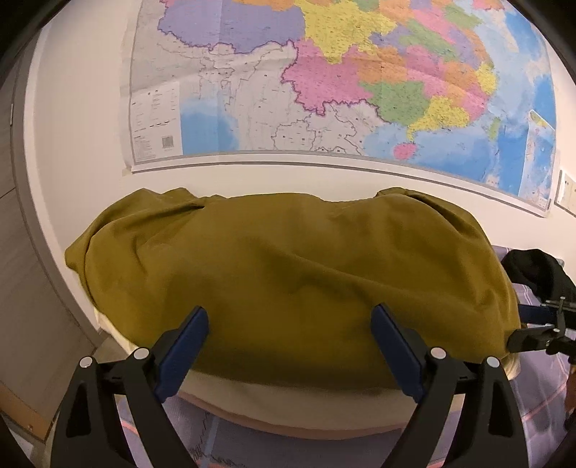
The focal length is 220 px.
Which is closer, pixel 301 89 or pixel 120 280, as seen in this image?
pixel 120 280

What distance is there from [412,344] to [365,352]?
0.037m

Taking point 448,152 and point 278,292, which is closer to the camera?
point 278,292

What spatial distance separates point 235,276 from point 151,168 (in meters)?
0.339

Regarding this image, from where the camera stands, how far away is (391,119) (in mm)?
247

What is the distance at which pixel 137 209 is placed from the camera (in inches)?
8.24

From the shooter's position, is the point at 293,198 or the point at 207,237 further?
the point at 293,198

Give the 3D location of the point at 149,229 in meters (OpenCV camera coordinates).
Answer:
(-0.146, -0.017, 0.198)

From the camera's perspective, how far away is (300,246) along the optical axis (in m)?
0.181

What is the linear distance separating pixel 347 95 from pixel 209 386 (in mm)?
348

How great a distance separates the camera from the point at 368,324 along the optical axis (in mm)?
114

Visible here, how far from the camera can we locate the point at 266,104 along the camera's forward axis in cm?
26.6

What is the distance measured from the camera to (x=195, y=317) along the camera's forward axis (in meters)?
0.097

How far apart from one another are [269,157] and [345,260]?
0.215 m

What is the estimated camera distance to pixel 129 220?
180mm

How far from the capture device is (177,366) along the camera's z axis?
0.070m

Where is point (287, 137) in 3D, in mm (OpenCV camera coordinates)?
(-3, -154, 289)

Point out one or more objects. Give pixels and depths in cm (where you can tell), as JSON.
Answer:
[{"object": "cream cushion", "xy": [288, 403], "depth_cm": 11.0}, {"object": "olive-yellow garment", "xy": [288, 274], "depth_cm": 14.9}, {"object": "dark cloth", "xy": [536, 266]}, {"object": "large coloured wall map", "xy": [342, 79], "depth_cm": 23.0}]
